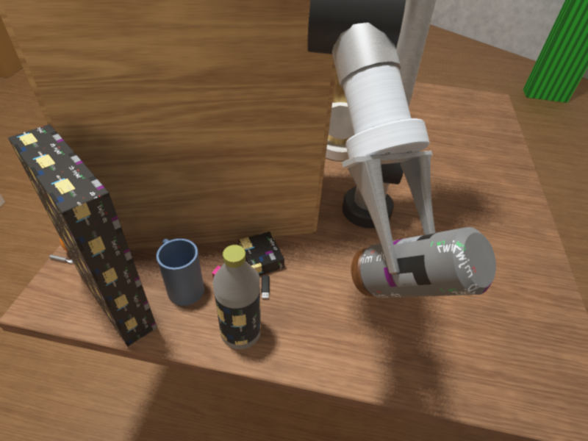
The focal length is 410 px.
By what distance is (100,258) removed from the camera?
1.745 ft

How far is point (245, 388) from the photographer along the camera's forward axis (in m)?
1.367

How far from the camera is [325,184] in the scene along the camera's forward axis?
991 mm

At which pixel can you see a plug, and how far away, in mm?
(265, 287), 763 mm

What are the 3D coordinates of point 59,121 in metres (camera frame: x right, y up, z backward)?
(-0.345, 0.146, -0.607)

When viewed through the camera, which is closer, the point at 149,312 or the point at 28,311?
the point at 149,312

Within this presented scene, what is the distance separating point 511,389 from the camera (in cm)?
65.6

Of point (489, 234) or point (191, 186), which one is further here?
point (489, 234)

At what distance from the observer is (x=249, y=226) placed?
83.1cm

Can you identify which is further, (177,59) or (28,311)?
(28,311)

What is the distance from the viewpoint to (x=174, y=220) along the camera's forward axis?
784 mm

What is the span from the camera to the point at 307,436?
1.273 meters

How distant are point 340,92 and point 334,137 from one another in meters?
0.113

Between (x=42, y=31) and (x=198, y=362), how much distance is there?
1.690 feet

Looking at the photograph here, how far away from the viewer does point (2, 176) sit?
2.053 metres

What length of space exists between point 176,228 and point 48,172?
31.5cm

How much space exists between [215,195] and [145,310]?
234 millimetres

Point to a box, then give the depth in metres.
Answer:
(262, 253), 0.792 metres

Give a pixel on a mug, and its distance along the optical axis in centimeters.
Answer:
[184,278], 68.3 centimeters

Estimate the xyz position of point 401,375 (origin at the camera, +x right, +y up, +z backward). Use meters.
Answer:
(0.173, -0.250, -0.663)
